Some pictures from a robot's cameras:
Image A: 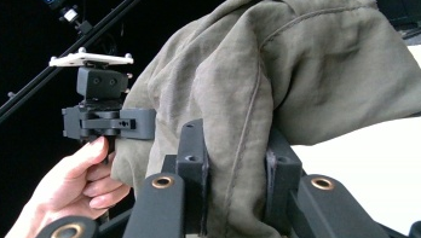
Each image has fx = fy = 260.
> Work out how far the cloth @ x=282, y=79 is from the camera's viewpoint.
Looks like 104mm.
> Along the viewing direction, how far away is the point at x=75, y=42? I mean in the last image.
939mm.
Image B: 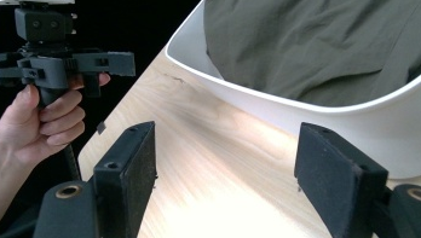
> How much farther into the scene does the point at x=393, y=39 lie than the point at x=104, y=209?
Around 84mm deeper.
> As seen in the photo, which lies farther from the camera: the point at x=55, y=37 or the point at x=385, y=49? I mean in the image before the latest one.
I'd go with the point at x=55, y=37.
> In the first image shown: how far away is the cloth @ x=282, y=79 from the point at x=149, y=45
Around 1122mm.
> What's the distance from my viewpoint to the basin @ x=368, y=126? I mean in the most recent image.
Around 125mm.
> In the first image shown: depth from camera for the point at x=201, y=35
135mm.
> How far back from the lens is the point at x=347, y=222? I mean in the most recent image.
Close to 73mm.
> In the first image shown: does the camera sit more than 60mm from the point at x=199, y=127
yes
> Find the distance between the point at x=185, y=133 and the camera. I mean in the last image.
It's roughly 360mm from the lens.
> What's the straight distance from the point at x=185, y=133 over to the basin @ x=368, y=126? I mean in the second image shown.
Roughly 260mm in a straight line.
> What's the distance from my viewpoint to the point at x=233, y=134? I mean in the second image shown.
299mm or so.
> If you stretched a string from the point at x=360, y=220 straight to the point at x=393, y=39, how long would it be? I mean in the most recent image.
Looks like 121mm.
